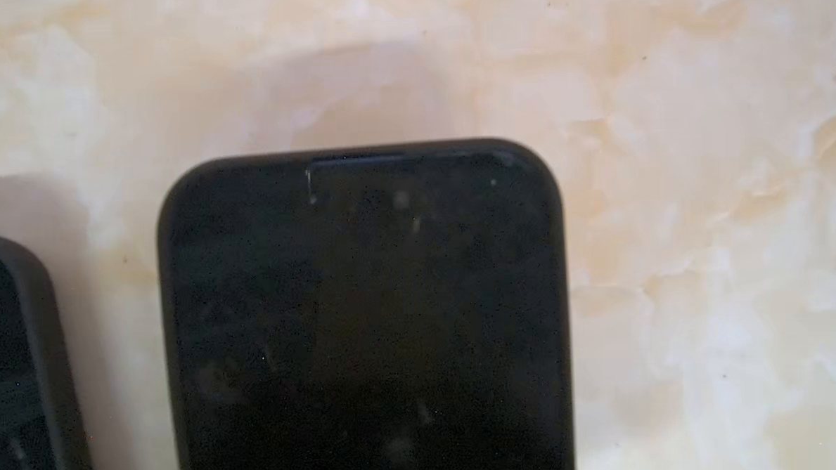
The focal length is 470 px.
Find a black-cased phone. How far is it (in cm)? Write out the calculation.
Location: (377, 378)
Edge pixels: (177, 430), (571, 408)
Span in the image = √((571 − 177)² + (430 − 408)²) = 395 px
True span ≈ 7.0 cm
Distance from the camera = focal length × true span / span in the image = 470 × 7.0 / 395 = 8.3 cm
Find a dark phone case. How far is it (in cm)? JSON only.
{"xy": [180, 422], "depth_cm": 8.3}
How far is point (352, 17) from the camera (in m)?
0.12
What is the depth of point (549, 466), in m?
0.09
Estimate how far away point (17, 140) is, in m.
0.10
